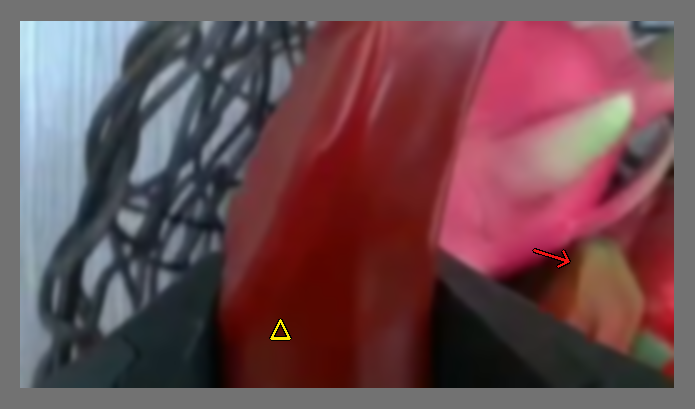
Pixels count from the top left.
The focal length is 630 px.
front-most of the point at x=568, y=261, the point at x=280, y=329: point at x=280, y=329
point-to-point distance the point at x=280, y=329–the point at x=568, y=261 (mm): 141
